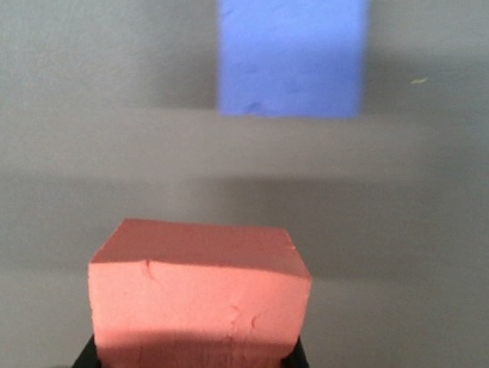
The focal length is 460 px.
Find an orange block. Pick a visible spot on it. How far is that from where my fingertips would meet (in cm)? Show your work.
Where the fingertips would meet: at (197, 363), depth ~ 16.4 cm
Orange block: at (197, 305), depth ~ 12.4 cm
Forward = object depth - fingertip depth = 12.4 - 16.4 = -4.0 cm
Right of the fingertips ~ 0.2 cm
Down from the fingertips ~ -3.1 cm
Distance = sqrt(forward**2 + right**2 + down**2) = sqrt((-4.0)**2 + 0.2**2 + (-3.1)**2) = 5.1 cm
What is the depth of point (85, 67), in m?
0.255
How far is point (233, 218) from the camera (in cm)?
28.0
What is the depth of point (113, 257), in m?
0.125
